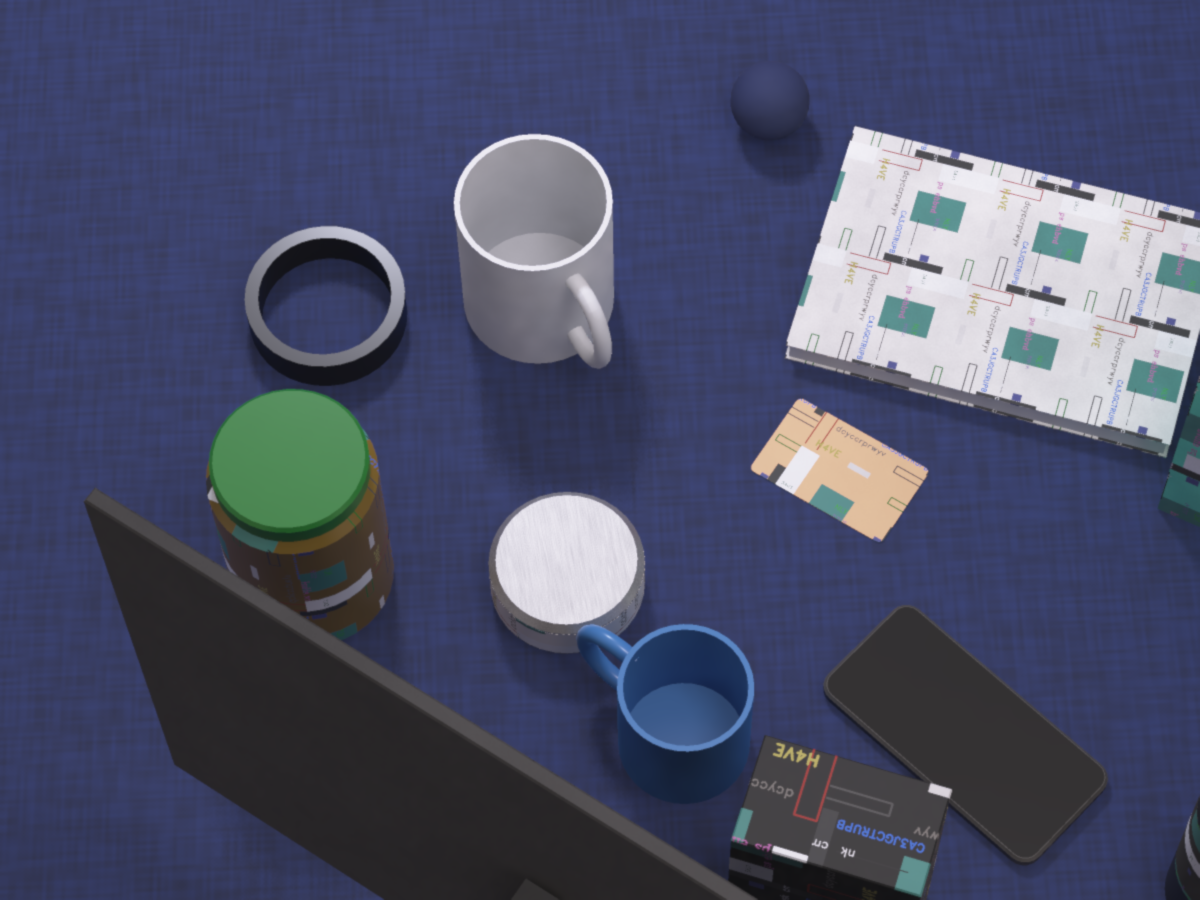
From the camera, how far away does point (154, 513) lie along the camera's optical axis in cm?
187.6

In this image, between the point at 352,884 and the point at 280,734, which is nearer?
the point at 280,734

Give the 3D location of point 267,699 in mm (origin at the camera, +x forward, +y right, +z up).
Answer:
(1506, -149, -112)

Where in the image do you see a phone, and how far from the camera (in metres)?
(965, 734), 1.803 metres

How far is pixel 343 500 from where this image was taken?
67.56 inches

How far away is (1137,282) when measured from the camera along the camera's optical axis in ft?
6.29

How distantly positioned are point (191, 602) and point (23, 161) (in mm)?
599

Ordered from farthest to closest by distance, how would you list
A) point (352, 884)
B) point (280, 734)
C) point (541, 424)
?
point (541, 424) > point (352, 884) > point (280, 734)

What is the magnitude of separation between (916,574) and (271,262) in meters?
0.41

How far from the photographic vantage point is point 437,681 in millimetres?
1829

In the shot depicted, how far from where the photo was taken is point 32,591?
1856 millimetres

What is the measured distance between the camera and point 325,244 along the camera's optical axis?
6.343 feet

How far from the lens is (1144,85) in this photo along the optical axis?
2.00 meters

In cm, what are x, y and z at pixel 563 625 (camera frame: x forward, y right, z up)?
(180.6, -2.0, -9.4)

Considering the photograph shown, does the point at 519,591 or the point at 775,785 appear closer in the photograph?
the point at 775,785

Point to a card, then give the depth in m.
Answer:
[839,470], 1.883 m

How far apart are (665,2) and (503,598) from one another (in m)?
0.42

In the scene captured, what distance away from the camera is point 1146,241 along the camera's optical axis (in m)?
1.93

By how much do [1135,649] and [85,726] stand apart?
573 mm
